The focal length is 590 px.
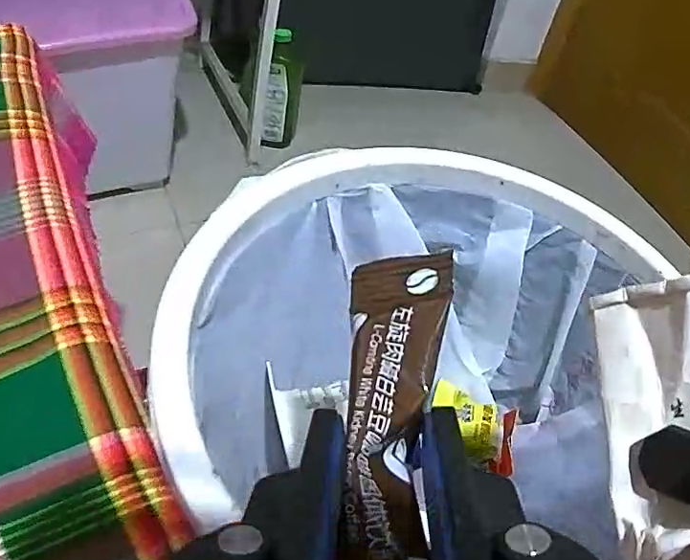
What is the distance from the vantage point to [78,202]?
10.35 inches

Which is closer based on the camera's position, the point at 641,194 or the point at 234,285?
the point at 234,285

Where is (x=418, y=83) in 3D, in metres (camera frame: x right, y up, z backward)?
(0.182, 0.495, -1.423)

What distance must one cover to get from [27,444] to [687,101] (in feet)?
4.488

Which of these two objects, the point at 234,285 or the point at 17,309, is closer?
the point at 17,309

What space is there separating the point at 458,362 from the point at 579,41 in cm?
134.1

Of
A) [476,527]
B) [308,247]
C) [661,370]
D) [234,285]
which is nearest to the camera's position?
[476,527]

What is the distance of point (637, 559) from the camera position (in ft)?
0.442

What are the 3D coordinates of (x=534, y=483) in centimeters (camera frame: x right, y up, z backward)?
(10.4, -11.4, -30.2)

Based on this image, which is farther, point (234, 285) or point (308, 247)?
point (308, 247)

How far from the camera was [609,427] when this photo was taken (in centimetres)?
14.8

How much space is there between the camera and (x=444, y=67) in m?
1.407

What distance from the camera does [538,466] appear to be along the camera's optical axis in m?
0.310

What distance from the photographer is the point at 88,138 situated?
410mm

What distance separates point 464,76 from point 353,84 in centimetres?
30.6

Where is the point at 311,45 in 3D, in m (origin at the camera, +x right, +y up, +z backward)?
(-0.081, 0.531, -1.263)

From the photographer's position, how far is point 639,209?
127.3 centimetres

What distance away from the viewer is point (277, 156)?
3.667 ft

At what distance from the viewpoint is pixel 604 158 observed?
138.8cm

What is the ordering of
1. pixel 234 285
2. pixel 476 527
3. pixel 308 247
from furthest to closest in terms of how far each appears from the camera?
1. pixel 308 247
2. pixel 234 285
3. pixel 476 527

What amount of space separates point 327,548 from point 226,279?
0.156m

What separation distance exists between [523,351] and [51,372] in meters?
0.256

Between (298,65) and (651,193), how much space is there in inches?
34.59
